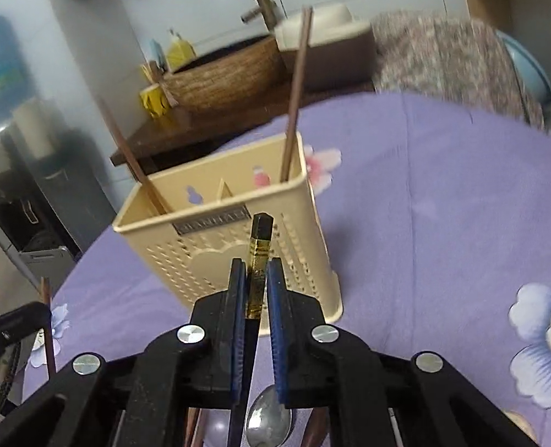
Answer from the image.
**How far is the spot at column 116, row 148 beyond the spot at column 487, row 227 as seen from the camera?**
Just about 699 millimetres.

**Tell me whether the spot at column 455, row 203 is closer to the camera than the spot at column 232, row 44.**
yep

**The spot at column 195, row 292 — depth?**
Roughly 268 millimetres from the viewpoint.

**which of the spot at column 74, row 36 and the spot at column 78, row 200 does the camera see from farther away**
The spot at column 78, row 200 lies farther out.

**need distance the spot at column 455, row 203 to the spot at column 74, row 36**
Somewhere around 1102 millimetres.

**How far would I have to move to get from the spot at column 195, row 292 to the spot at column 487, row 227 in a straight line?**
roughly 291 millimetres

